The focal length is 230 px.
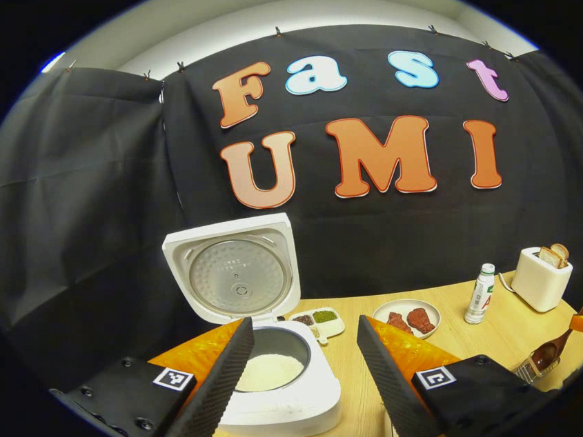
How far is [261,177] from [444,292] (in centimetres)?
82.9

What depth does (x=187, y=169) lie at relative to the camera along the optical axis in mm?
968

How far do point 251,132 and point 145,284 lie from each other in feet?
2.58

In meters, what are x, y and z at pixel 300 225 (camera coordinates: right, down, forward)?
(0.033, 0.027, 0.817)

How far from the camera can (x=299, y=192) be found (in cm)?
79.1

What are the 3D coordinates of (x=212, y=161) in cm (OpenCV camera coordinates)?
(-35.4, -29.5, 92.3)

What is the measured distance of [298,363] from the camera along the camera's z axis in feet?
1.25

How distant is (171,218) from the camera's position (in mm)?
912

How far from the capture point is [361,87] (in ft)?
2.03

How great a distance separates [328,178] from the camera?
73.8cm

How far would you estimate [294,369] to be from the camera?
36.2cm

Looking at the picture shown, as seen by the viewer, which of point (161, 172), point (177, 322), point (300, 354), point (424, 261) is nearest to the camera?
point (300, 354)

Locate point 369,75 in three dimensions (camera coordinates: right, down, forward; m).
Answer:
(0.265, -0.590, 0.597)

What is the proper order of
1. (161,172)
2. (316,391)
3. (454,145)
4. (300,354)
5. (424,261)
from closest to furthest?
(316,391) → (300,354) → (454,145) → (424,261) → (161,172)

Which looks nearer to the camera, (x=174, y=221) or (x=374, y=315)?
(x=374, y=315)

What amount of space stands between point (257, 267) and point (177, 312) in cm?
68.6

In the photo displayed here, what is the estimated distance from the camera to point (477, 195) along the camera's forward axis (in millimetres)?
519

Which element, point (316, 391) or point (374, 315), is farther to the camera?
point (374, 315)

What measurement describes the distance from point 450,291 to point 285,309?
57.6 centimetres

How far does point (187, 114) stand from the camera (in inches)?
35.35

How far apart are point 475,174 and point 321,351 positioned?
0.72 metres

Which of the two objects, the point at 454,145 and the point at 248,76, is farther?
the point at 248,76

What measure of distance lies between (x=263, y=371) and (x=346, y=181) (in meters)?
0.67
